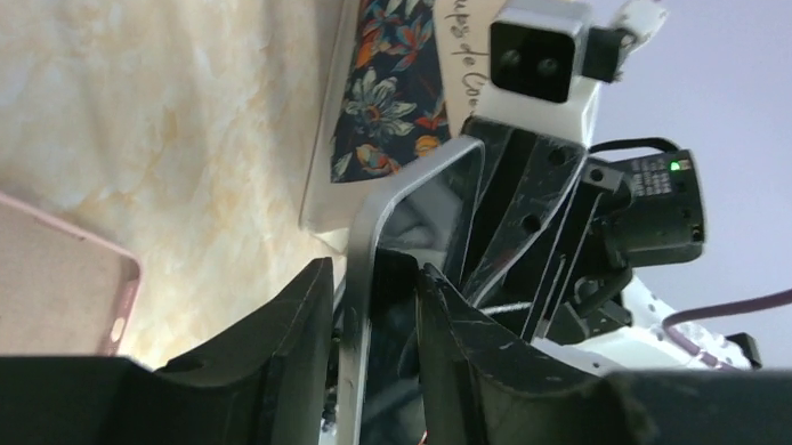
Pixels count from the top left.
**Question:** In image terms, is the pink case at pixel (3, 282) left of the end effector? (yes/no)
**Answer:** yes

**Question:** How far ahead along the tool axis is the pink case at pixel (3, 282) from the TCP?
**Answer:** Around 2.2 cm to go.

